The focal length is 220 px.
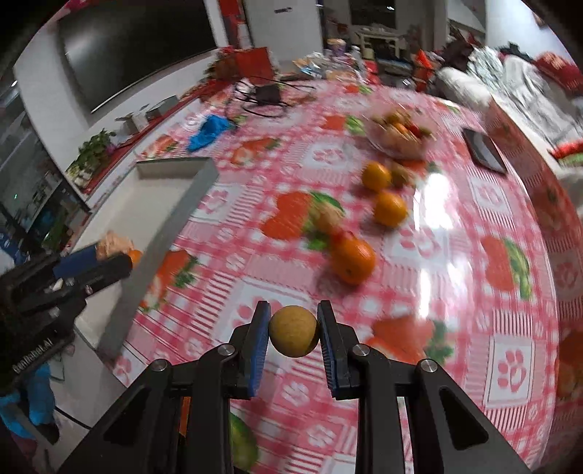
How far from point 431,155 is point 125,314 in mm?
464

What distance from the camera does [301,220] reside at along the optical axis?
23.9 centimetres

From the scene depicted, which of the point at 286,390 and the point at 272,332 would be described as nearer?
the point at 272,332

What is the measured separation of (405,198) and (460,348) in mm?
176

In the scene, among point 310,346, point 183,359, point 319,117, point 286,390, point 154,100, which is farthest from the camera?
point 154,100

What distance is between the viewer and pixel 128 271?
0.120 meters

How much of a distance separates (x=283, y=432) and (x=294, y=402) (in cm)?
2.7

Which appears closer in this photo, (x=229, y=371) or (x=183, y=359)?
(x=229, y=371)

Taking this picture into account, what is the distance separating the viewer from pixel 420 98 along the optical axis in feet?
1.426

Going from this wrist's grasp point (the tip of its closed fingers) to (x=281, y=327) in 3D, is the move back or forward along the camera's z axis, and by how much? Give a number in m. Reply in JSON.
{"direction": "back", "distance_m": 0.029}

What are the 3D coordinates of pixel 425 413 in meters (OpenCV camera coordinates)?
(0.039, 0.048, 0.044)

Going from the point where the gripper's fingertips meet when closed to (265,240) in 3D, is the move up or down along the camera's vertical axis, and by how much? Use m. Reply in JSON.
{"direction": "up", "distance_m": 0.045}

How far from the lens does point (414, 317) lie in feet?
0.539

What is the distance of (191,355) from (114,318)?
3.70 inches

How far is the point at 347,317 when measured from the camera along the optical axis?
17.4 centimetres

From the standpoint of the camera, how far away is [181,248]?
24.1cm

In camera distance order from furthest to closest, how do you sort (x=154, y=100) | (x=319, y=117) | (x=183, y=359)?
(x=154, y=100) → (x=319, y=117) → (x=183, y=359)

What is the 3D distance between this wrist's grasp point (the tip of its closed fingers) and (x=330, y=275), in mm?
77

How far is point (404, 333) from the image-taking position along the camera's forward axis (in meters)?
0.158

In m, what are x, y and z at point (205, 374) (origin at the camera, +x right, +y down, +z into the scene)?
(-0.029, 0.041, 0.061)

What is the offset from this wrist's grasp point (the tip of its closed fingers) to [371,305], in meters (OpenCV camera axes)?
(0.064, 0.010, 0.048)

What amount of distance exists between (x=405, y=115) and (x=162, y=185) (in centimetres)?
41.9

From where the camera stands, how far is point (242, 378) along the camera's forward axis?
0.065 m

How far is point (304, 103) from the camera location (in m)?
0.443

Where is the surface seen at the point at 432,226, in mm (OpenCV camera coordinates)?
(151, -24, 212)

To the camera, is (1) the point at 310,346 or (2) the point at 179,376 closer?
(2) the point at 179,376

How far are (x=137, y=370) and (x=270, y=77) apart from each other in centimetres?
322.0
